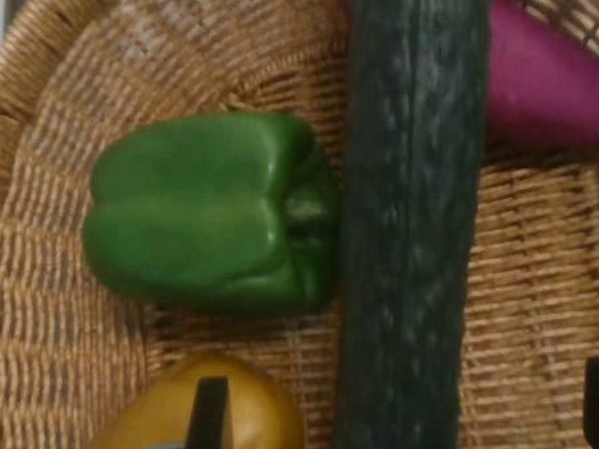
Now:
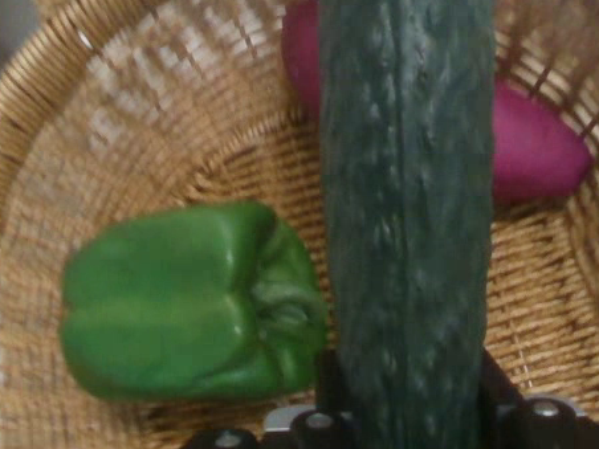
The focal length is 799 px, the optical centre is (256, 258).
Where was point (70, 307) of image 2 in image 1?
[99, 201]
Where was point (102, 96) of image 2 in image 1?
[150, 2]
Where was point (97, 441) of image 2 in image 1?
[99, 343]
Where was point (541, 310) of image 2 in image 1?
[563, 257]
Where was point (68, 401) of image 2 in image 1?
[75, 301]
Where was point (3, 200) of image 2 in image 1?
[39, 91]
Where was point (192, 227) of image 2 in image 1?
[235, 130]
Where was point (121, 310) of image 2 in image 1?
[152, 205]
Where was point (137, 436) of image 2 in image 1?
[140, 342]
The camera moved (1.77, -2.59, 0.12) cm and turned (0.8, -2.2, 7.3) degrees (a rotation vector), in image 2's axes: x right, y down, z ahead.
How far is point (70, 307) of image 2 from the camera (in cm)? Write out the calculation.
Same point in image 1: (99, 201)
Lens distortion: small
Corrected for the turn = (99, 201) rotated by (-0.8, 2.2, -7.3) degrees = (125, 231)
Parallax in y = 231 − 307 = -76 px
Pixels from centre = 231 − 258 = -27 px
Depth = (focal length × move down − pixels from centre × move ahead) ÷ parallax = (799 × (-2.59) − (-27) × 0.12) ÷ (-76) = (-2069.41 − (-3.24)) ÷ (-76) = -2066.17 ÷ (-76) = 27.2 cm
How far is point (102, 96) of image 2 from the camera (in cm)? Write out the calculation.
Same point in image 1: (150, 2)
Lens distortion: small
Corrected for the turn = (150, 2) rotated by (-0.8, 2.2, -7.3) degrees = (151, 29)
Parallax in y = 29 − 96 = -67 px
Pixels from centre = 29 − 258 = -229 px
Depth = (focal length × move down − pixels from centre × move ahead) ÷ parallax = (799 × (-2.59) − (-229) × 0.12) ÷ (-67) = (-2069.41 − (-27.48)) ÷ (-67) = -2041.93 ÷ (-67) = 30.5 cm
